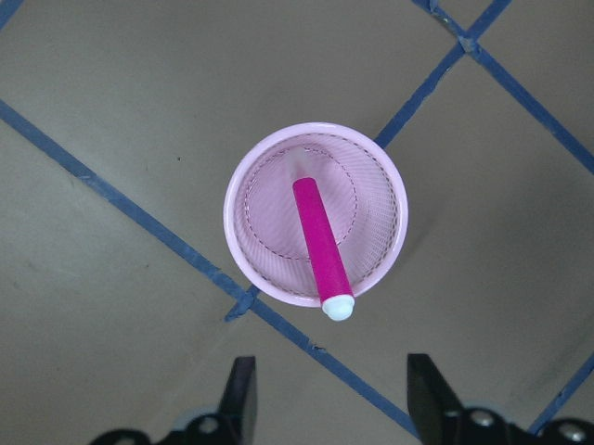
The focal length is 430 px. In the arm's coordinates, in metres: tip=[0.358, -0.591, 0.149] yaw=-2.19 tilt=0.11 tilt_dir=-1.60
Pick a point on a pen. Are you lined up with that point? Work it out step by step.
Pen: pixel (320, 243)
Spot straight below the gripper: (296, 292)
Error right in the picture ≈ 0.005 m
Error up in the picture ≈ 0.044 m
Picture right, in the arm's axes = (cos(yaw), sin(yaw)) = (cos(-2.19), sin(-2.19)) = (-0.580, -0.814)
Picture up, in the arm's axes = (-sin(yaw), cos(yaw)) = (0.814, -0.580)
Move = error right × picture right + error up × picture up = 0.005 × (-0.580, -0.814) + 0.044 × (0.814, -0.580) = (0.033, -0.030) m
Goal = tip + move = (0.358, -0.591) + (0.033, -0.030) = (0.391, -0.621) m
Distance to move = √(0.033² + (-0.030)²) = 0.045 m
Lined up (within 0.02 m)? 0.045 ≥ 0.02, so no
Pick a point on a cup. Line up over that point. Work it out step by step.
Cup: pixel (230, 218)
Spot straight below the gripper: (296, 292)
Error right in the picture ≈ -0.039 m
Error up in the picture ≈ 0.058 m
Picture right, in the arm's axes = (cos(yaw), sin(yaw)) = (cos(-2.19), sin(-2.19)) = (-0.580, -0.814)
Picture up, in the arm's axes = (-sin(yaw), cos(yaw)) = (0.814, -0.580)
Move = error right × picture right + error up × picture up = -0.039 × (-0.580, -0.814) + 0.058 × (0.814, -0.580) = (0.070, -0.002) m
Goal = tip + move = (0.358, -0.591) + (0.070, -0.002) = (0.428, -0.593) m
Distance to move = √(0.070² + (-0.002)²) = 0.070 m
Lined up already (within 0.02 m)? 0.070 ≥ 0.02, so no
